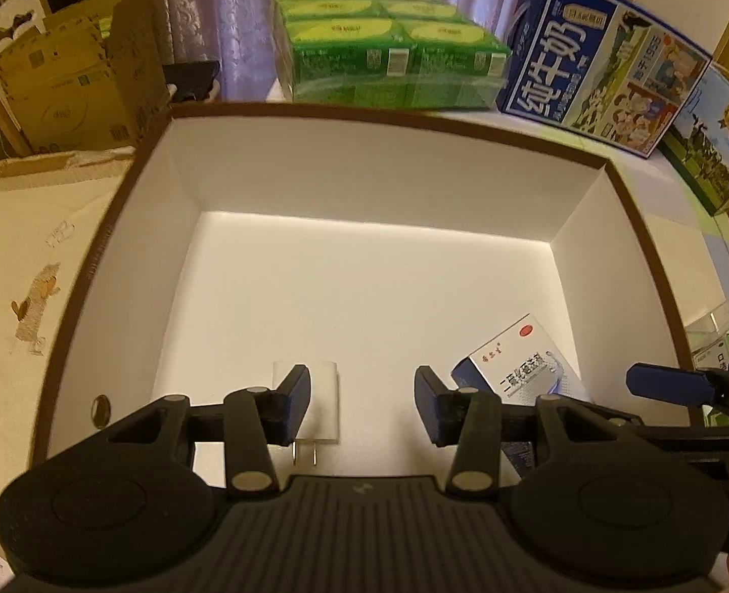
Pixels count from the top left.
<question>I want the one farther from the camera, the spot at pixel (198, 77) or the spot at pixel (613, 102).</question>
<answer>the spot at pixel (198, 77)</answer>
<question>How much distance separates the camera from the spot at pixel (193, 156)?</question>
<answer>25.4 centimeters</answer>
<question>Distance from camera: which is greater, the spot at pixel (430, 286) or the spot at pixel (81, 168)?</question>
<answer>the spot at pixel (81, 168)</answer>
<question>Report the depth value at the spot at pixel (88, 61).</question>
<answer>55.5 centimeters</answer>
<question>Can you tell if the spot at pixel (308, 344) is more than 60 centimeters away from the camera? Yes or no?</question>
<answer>no</answer>
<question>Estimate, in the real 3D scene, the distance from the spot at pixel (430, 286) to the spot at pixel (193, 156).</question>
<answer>21.5 centimeters</answer>
